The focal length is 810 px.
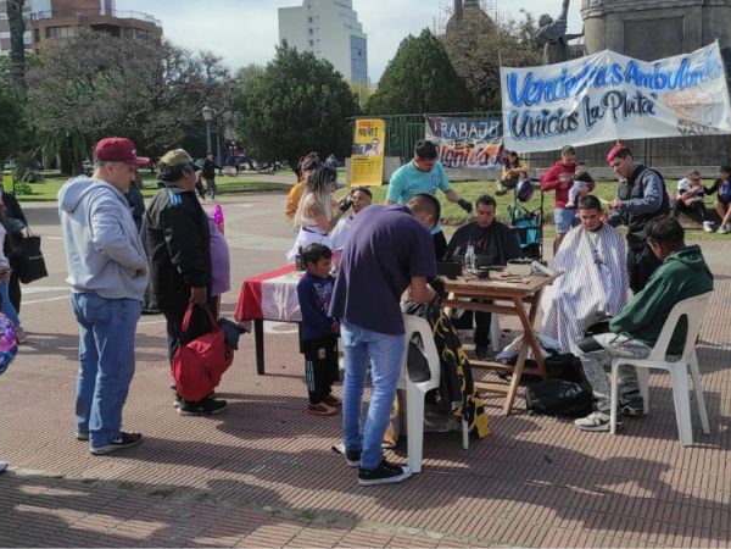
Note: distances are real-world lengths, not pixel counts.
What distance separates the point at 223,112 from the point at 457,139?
2564 cm

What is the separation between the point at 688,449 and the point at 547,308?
1879mm

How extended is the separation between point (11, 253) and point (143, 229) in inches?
54.2

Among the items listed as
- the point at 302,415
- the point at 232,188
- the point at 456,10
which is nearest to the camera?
the point at 302,415

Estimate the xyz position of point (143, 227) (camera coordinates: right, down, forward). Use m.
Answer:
(-1.66, -0.35, 6.08)

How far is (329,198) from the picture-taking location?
7.30 m

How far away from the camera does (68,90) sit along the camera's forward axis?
4347 cm

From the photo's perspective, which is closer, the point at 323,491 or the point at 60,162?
the point at 323,491

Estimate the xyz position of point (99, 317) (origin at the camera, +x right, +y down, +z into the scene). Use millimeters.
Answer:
(-1668, 271, 5115)

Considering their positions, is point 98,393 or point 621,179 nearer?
point 98,393

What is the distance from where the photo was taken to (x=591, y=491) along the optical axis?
4.48m

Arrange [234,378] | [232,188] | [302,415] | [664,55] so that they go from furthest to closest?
[232,188] > [664,55] > [234,378] > [302,415]

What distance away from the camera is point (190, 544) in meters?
3.97

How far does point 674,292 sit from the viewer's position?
16.7 ft

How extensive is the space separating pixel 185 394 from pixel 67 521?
1692mm

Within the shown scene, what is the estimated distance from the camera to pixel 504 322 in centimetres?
896

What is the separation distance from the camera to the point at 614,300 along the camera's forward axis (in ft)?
20.5

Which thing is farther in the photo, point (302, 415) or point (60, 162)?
point (60, 162)

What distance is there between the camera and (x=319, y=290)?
6.03 metres

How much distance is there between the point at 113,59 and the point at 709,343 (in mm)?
40382

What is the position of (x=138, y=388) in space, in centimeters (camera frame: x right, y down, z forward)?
(-189, 95, 679)

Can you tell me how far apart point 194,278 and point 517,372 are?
245 centimetres

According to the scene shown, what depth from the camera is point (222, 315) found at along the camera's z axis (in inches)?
388
